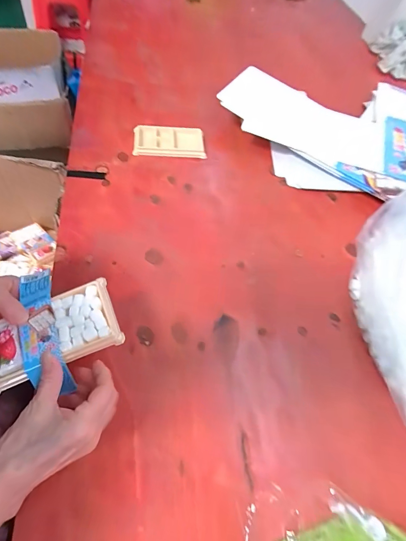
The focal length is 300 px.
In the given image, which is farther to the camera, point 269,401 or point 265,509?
point 269,401

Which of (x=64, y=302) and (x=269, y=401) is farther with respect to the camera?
(x=269, y=401)

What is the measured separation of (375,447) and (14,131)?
157.4cm

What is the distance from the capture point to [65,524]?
26.5 centimetres

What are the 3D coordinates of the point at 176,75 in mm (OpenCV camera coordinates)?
(-70, -494, 753)

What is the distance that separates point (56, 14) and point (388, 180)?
214.9 centimetres

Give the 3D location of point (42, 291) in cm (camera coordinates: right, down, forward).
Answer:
(-18.3, 2.4, 32.0)

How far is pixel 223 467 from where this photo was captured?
0.319 m

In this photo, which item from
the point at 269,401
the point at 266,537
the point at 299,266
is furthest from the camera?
the point at 299,266

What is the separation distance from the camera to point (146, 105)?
25.89 inches

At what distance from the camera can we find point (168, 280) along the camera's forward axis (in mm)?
423

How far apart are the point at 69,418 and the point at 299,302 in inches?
13.08

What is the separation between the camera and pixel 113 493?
11.36 inches

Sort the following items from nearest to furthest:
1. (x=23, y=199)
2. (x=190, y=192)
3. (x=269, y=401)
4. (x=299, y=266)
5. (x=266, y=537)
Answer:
1. (x=266, y=537)
2. (x=269, y=401)
3. (x=299, y=266)
4. (x=190, y=192)
5. (x=23, y=199)

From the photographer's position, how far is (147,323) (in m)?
0.389

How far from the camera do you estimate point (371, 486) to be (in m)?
0.329

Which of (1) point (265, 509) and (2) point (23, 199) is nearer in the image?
(1) point (265, 509)

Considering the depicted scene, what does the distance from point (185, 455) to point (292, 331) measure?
0.678 ft

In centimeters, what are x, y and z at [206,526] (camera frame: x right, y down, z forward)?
(0.2, 24.9, 29.0)

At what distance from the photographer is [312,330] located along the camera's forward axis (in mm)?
423

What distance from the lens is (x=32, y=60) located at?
3.949 ft

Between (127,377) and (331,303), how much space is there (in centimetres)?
30.7

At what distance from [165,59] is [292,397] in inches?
33.21
